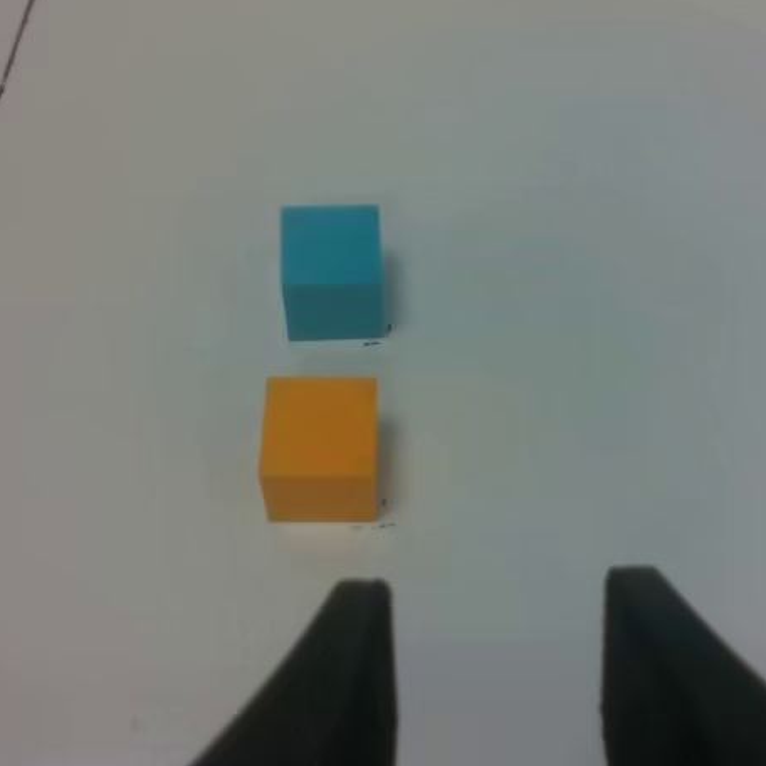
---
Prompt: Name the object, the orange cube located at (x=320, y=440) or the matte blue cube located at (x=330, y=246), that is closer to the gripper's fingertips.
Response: orange cube

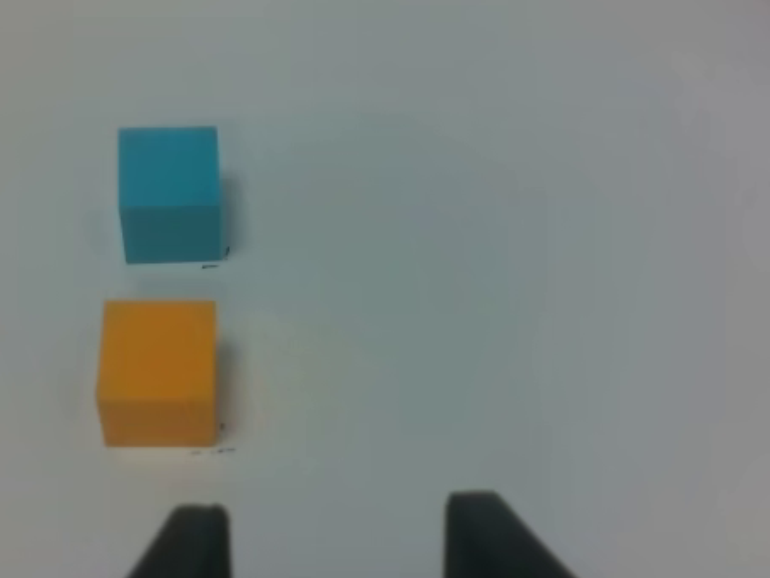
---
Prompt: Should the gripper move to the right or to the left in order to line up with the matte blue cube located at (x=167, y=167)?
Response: left

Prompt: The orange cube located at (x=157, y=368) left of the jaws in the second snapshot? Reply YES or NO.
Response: YES

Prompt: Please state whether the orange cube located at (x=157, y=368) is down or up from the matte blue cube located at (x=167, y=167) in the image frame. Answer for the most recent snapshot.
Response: down

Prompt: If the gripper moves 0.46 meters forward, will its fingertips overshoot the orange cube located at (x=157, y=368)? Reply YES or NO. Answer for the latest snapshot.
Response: YES

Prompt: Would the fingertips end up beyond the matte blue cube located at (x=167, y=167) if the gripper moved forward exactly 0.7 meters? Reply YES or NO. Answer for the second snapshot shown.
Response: YES

